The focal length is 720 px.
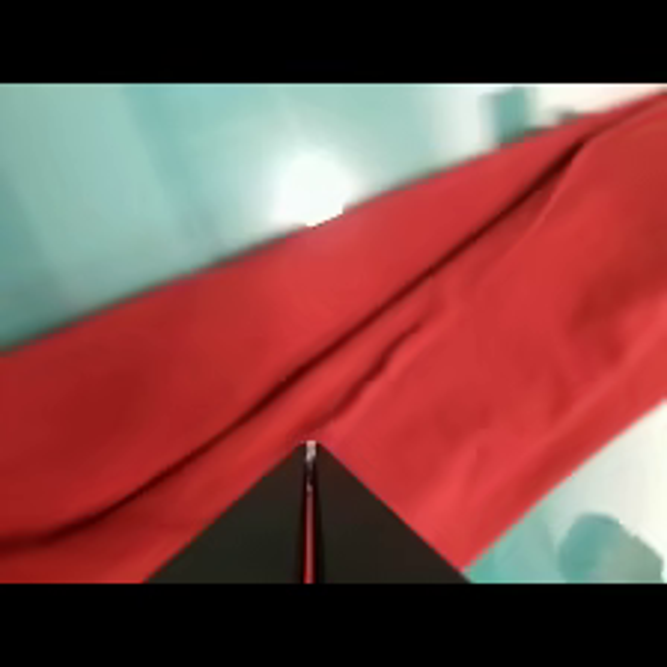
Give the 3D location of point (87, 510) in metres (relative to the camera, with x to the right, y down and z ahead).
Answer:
(-0.073, 0.054, 0.234)

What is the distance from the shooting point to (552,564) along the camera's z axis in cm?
37.8

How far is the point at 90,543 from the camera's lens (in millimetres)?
234

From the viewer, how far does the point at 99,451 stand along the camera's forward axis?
0.234 meters

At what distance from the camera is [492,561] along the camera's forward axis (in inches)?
13.79

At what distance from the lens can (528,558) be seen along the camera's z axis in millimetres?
367

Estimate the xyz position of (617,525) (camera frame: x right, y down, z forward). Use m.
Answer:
(0.177, 0.105, 0.414)

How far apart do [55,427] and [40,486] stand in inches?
0.75

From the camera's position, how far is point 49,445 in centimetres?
22.7

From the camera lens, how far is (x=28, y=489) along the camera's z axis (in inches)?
8.81

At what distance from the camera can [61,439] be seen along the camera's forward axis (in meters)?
0.229

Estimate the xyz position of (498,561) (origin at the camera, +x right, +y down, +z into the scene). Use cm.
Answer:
(9.3, 10.7, 35.3)

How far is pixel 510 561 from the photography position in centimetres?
35.9
